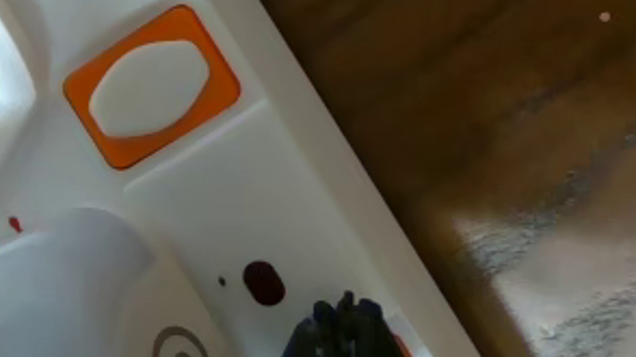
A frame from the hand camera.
- spatial distance the surface at (x=78, y=44) to the surface at (x=626, y=219) (mm): 85
- viewer distance to the surface at (x=416, y=11) (mm): 106
- depth of the surface at (x=535, y=258) (mm): 114
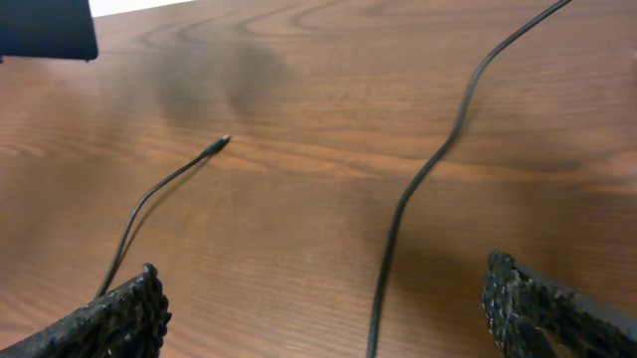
- spatial distance the surface at (x=342, y=121) to the surface at (x=119, y=221) (mm): 248
- viewer distance to the surface at (x=283, y=112) (mm): 348
- depth of the surface at (x=316, y=46) (mm): 398
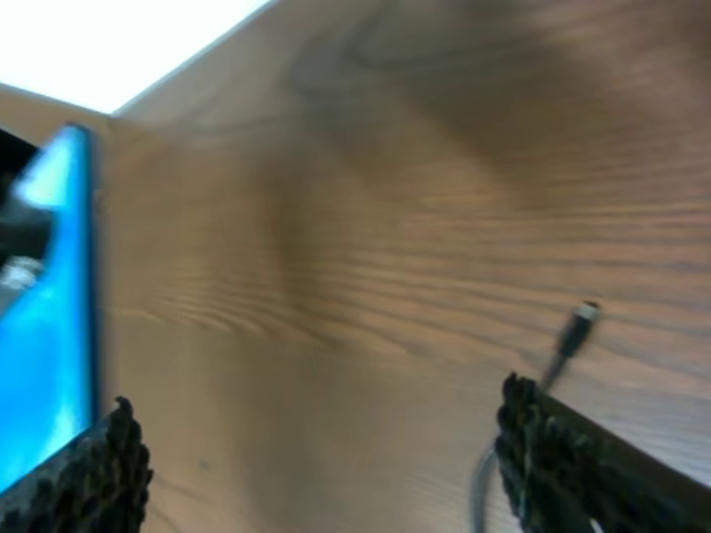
- spatial distance the surface at (x=285, y=456) to the surface at (x=25, y=341) (mm): 313
- viewer distance to the surface at (x=544, y=71) (mm): 295
- depth of the surface at (x=390, y=71) (mm): 376
